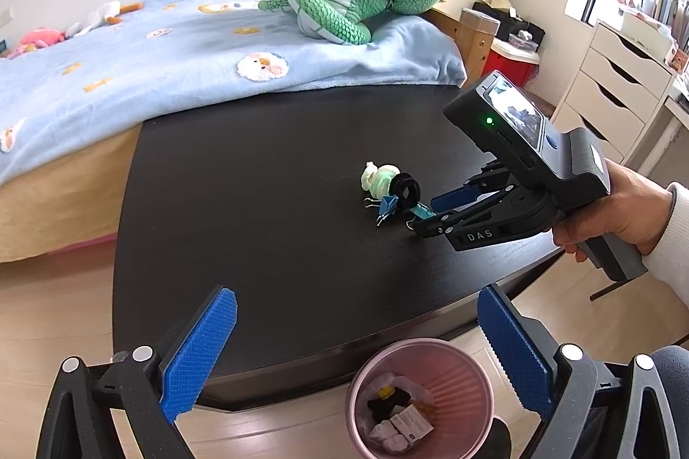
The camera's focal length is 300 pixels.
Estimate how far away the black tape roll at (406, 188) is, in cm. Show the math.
Real size ≈ 3.7 cm
Edges: (396, 175), (413, 207)
Size in the image = √((413 - 396)² + (207 - 175)²) = 36 px
Distance = focal length × real size / size in the image = 300 × 3.7 / 36 = 30.8 cm
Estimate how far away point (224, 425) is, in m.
0.418
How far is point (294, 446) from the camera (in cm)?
41.9
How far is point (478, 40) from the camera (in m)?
0.501
